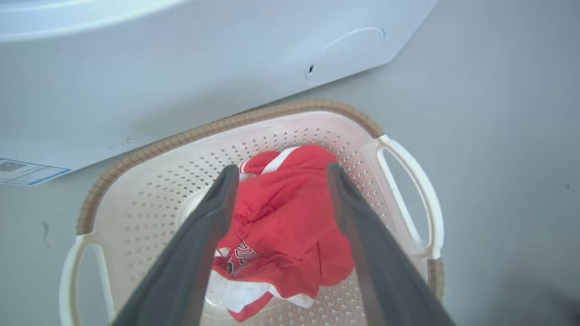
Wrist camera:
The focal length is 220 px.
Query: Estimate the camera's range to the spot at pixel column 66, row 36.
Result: That's 15.0 cm.
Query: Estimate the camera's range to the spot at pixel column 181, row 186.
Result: That's 30.8 cm.
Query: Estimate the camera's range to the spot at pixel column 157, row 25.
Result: That's 16.6 cm.
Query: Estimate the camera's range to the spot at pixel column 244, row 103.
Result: That's 32.6 cm.
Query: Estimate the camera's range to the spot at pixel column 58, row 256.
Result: That's 32.8 cm.
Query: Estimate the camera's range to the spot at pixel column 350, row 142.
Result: That's 25.1 cm.
